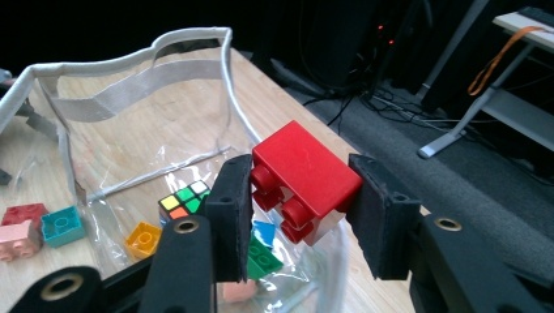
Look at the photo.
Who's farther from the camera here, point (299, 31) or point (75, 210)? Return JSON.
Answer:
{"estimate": "point (299, 31)"}
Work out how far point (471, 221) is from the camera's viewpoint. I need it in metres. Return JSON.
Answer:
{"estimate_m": 1.36}
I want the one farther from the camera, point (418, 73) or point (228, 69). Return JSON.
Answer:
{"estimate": "point (418, 73)"}
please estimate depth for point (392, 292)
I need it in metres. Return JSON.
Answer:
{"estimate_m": 0.35}
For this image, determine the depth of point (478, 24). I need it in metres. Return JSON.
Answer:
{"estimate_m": 1.57}
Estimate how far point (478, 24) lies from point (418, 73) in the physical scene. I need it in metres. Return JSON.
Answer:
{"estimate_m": 0.50}
